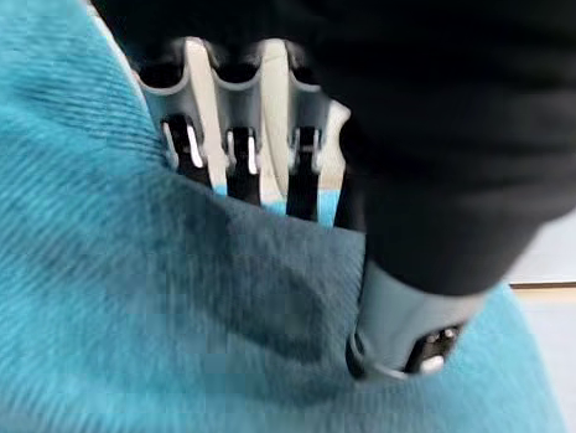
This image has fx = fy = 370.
- point (543, 397) distance from lens: 11.8 cm
- measured distance point (543, 397) to point (245, 124): 13.8 cm
- depth to point (82, 40): 11.1 cm
